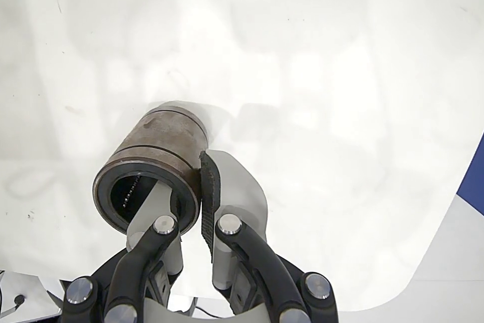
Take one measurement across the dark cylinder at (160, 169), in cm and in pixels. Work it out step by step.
Actual size ≈ 4.2 cm
Edge pixels: (106, 163), (199, 174)
Size in the image = √((199 − 106)² + (174 − 163)²) = 94 px
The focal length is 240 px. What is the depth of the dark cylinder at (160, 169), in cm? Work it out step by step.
Depth = focal length × actual size ÷ size in the image = 240 × 4.2 ÷ 94 = 10.7 cm
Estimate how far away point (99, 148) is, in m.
0.193
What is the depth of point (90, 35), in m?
0.156
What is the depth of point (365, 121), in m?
0.156
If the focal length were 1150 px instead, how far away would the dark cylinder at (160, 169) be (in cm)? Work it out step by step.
Depth = focal length × actual size ÷ size in the image = 1150 × 4.2 ÷ 94 = 51.4 cm
